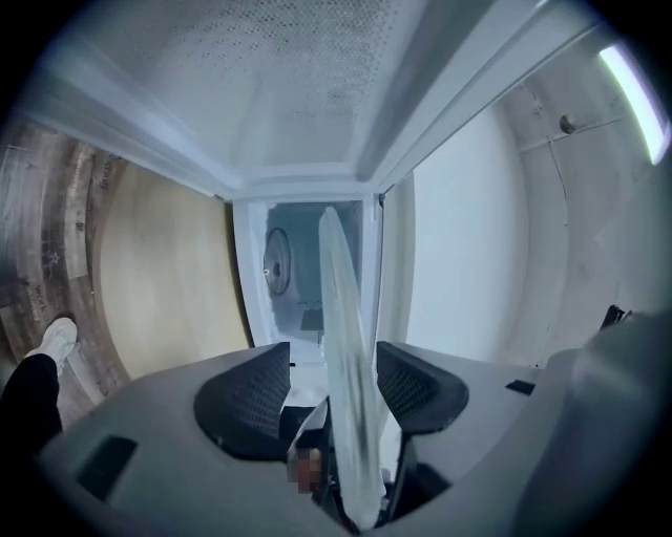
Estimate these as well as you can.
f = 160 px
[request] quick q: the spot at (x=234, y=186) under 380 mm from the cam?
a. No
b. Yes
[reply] b.
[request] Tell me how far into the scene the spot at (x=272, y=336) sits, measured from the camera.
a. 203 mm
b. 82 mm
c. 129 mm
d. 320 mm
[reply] d.
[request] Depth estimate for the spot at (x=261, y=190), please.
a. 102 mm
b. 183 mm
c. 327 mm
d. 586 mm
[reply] b.
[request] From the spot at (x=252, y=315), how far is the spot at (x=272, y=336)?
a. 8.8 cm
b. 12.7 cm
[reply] a.
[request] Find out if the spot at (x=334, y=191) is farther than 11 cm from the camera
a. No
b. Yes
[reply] b.
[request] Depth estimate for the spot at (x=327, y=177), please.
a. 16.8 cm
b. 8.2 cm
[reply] a.
